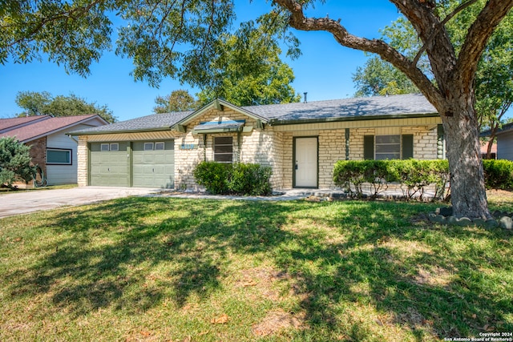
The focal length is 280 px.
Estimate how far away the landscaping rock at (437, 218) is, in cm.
486.7
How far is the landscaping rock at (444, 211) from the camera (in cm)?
540.6
